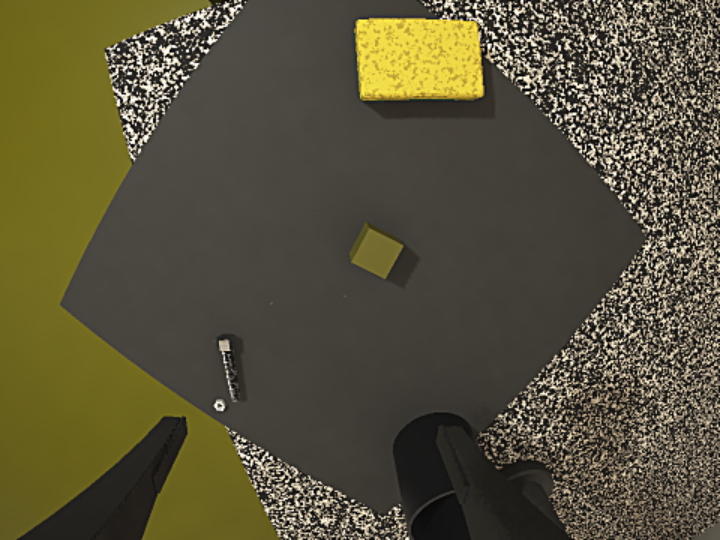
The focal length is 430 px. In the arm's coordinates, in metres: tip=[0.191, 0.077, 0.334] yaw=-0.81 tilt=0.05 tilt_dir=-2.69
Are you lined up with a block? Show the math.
Block: at (375, 251)
Spot straight below the gripper: (323, 233)
Gap right in the image ~ 0.040 m
Gap up in the image ~ -0.005 m
Image right, in the arm's axes = (cos(yaw), sin(yaw)) = (cos(-0.81), sin(-0.81)) = (0.689, -0.724)
Image up, in the arm's axes = (-sin(yaw), cos(yaw)) = (0.724, 0.689)
Move = gap right * image right + gap up * image up = 0.040 * (0.689, -0.724) + (-0.005) * (0.724, 0.689) = (0.024, -0.032) m
Target = tip + move = (0.191, 0.077) + (0.024, -0.032) = (0.215, 0.045) m
Length of the move = sqrt(0.024**2 + (-0.032)**2) = 0.040 m
Lined up (within 0.02 m)? 0.040 >= 0.02, so no
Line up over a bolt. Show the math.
Bolt: at (228, 362)
Spot straight below the gripper: (323, 233)
Gap right in the image ~ -0.080 m
Gap up in the image ~ -0.116 m
Image right, in the arm's axes = (cos(yaw), sin(yaw)) = (cos(-0.81), sin(-0.81)) = (0.689, -0.724)
Image up, in the arm's axes = (-sin(yaw), cos(yaw)) = (0.724, 0.689)
Move = gap right * image right + gap up * image up = -0.080 * (0.689, -0.724) + (-0.116) * (0.724, 0.689) = (-0.139, -0.022) m
Target = tip + move = (0.191, 0.077) + (-0.139, -0.022) = (0.052, 0.055) m
Length of the move = sqrt((-0.139)**2 + (-0.022)**2) = 0.141 m
Already lined up (within 0.02 m)? 0.141 >= 0.02, so no
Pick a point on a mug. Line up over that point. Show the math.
Mug: at (429, 480)
Spot straight below the gripper: (323, 233)
Gap right in the image ~ 0.096 m
Gap up in the image ~ -0.181 m
Image right, in the arm's axes = (cos(yaw), sin(yaw)) = (cos(-0.81), sin(-0.81)) = (0.689, -0.724)
Image up, in the arm's axes = (-sin(yaw), cos(yaw)) = (0.724, 0.689)
Move = gap right * image right + gap up * image up = 0.096 * (0.689, -0.724) + (-0.181) * (0.724, 0.689) = (-0.065, -0.194) m
Target = tip + move = (0.191, 0.077) + (-0.065, -0.194) = (0.126, -0.117) m
Length of the move = sqrt((-0.065)**2 + (-0.194)**2) = 0.205 m
Already lined up (within 0.02 m)? 0.205 >= 0.02, so no
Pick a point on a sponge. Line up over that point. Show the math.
Sponge: at (419, 60)
Spot straight below the gripper: (323, 233)
Gap right in the image ~ 0.066 m
Gap up in the image ~ 0.139 m
Image right, in the arm's axes = (cos(yaw), sin(yaw)) = (cos(-0.81), sin(-0.81)) = (0.689, -0.724)
Image up, in the arm's axes = (-sin(yaw), cos(yaw)) = (0.724, 0.689)
Move = gap right * image right + gap up * image up = 0.066 * (0.689, -0.724) + 0.139 * (0.724, 0.689) = (0.146, 0.048) m
Target = tip + move = (0.191, 0.077) + (0.146, 0.048) = (0.337, 0.125) m
Length of the move = sqrt(0.146**2 + 0.048**2) = 0.154 m
Already lined up (within 0.02 m)? 0.154 >= 0.02, so no
